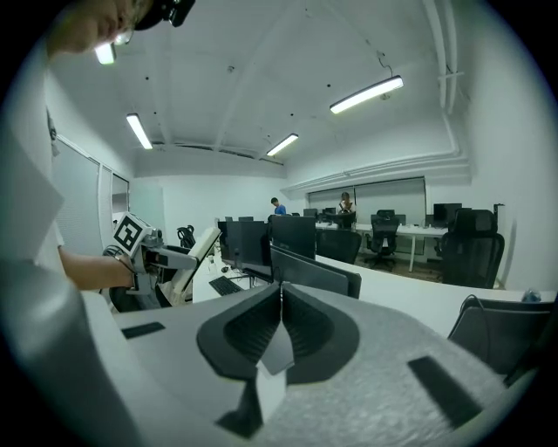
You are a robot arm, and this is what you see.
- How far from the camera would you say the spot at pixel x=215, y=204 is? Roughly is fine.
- 13 ft
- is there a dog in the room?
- no, there's no dog
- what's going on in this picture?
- it's a fisheye view from a gripper in a white office with desks, monitors and black chairs, with someone close by on the left and two people further back.
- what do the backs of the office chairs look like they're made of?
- black mesh
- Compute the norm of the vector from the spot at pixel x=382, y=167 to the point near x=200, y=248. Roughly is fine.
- 11 ft
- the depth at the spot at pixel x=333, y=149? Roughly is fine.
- 11 ft
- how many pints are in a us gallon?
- 8 pints
